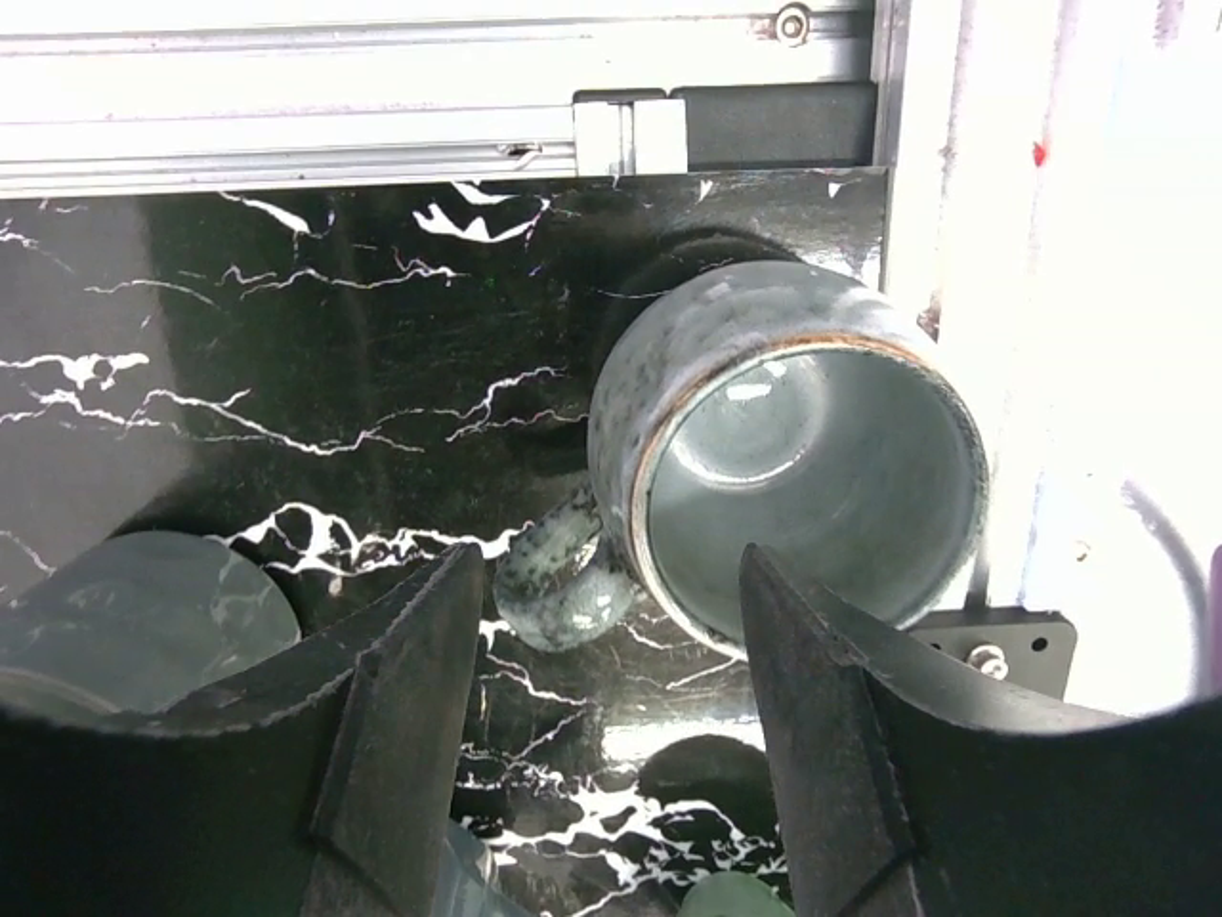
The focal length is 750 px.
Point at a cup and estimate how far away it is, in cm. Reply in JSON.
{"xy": [774, 409], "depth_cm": 24.5}
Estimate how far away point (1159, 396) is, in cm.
25.2
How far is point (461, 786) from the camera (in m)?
0.298
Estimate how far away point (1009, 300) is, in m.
0.238
